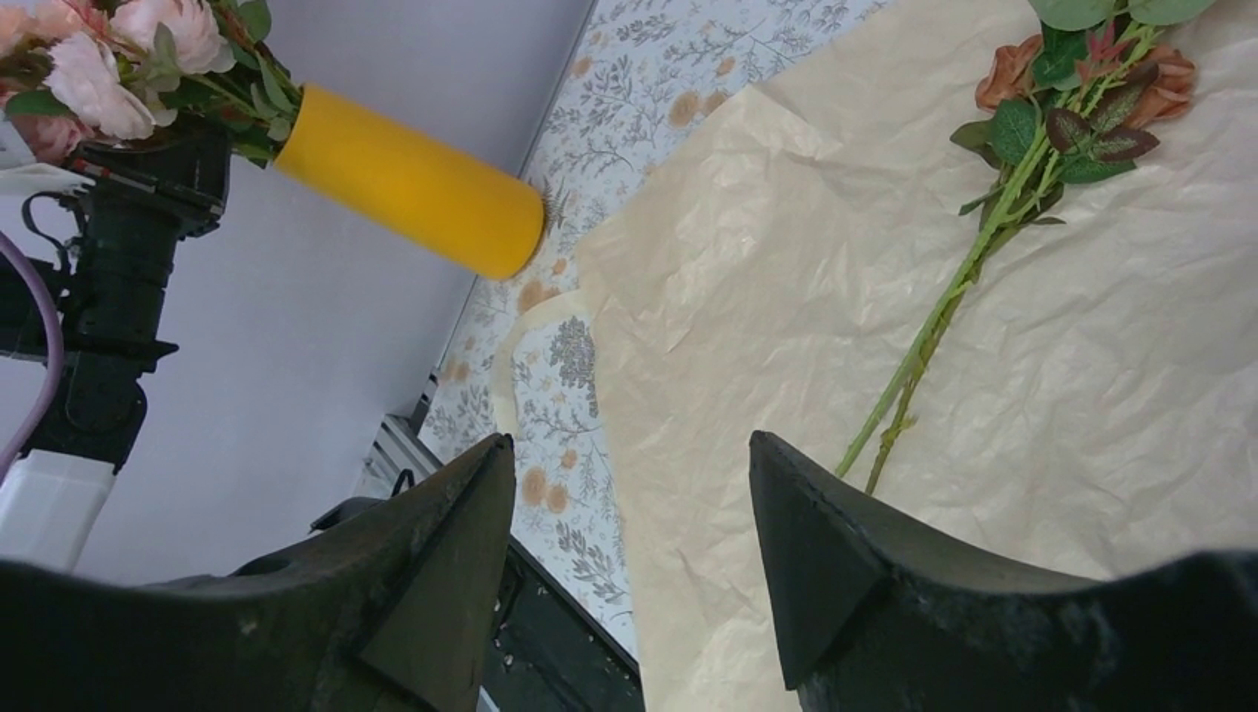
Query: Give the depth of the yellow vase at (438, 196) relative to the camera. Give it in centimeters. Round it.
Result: 66 centimeters
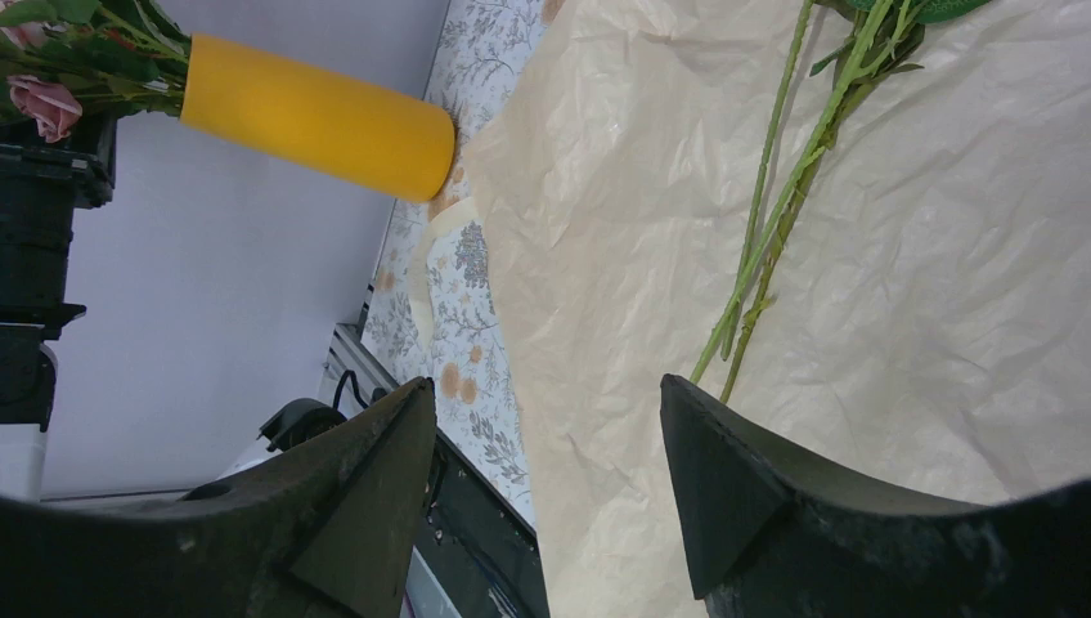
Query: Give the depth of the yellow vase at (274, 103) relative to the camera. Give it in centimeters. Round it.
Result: 55 centimeters
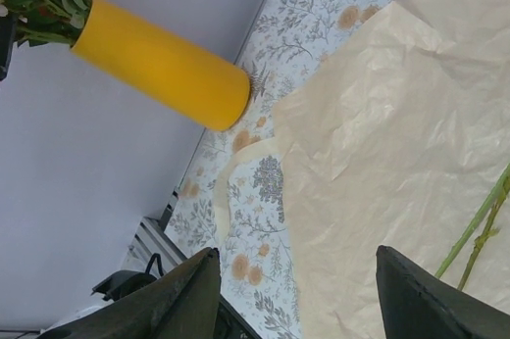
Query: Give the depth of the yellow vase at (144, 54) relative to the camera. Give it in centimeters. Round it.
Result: 62 centimeters
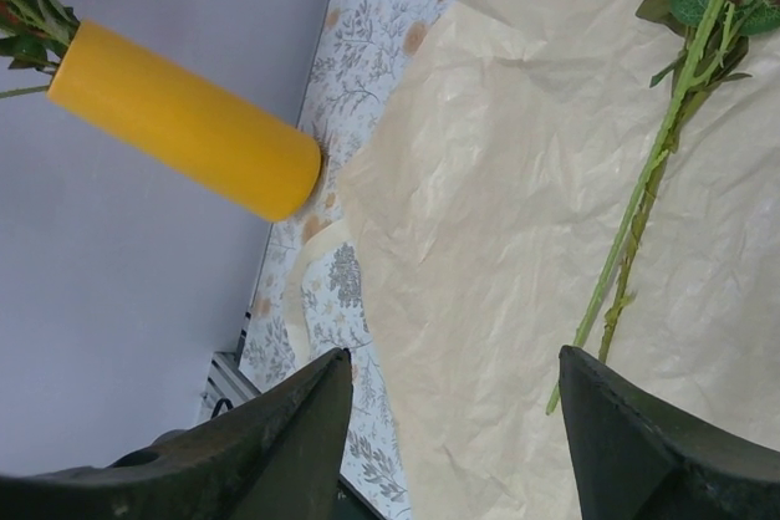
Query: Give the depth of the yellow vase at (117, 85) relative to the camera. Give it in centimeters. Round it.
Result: 55 centimeters
